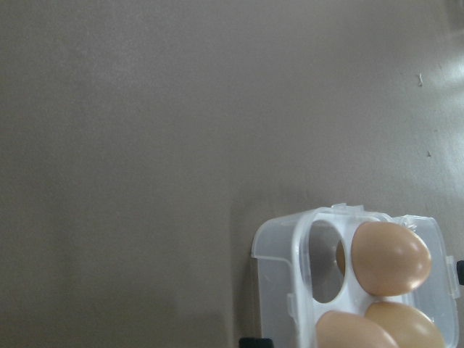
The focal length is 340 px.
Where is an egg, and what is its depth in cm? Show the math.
Location: (390, 257)
Edges: (391, 222), (391, 295)
Span in the image = 295 - 222 = 73 px
True span ≈ 3.9 cm
Depth = focal length × true span / span in the image = 340 × 3.9 / 73 = 18.2 cm
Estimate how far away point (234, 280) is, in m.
0.17
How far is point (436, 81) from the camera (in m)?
0.47
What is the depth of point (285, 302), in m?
0.16
